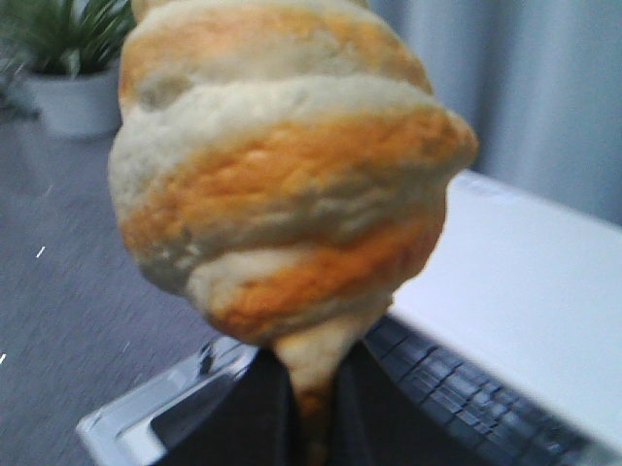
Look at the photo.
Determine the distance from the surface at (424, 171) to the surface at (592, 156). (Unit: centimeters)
46.1
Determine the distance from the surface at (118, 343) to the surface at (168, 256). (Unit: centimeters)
46.0
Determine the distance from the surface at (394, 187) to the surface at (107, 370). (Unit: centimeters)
46.2
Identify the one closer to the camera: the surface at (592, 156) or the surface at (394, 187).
surface at (394, 187)
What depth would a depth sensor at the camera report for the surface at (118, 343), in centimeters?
49.4
